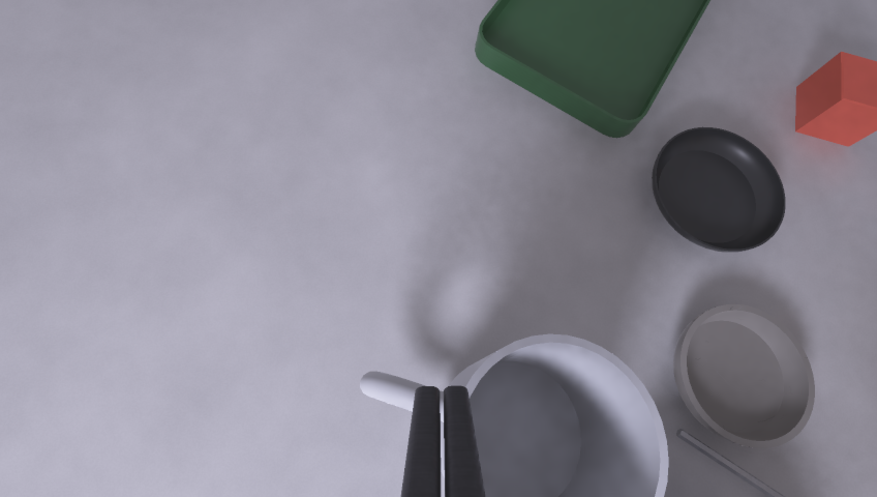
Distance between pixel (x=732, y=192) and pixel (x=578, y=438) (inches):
6.8
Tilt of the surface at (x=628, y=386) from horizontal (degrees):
89
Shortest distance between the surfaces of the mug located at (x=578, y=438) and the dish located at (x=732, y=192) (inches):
4.1
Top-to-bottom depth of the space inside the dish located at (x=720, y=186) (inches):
0.5
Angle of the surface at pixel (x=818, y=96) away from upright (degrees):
0
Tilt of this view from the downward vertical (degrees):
19
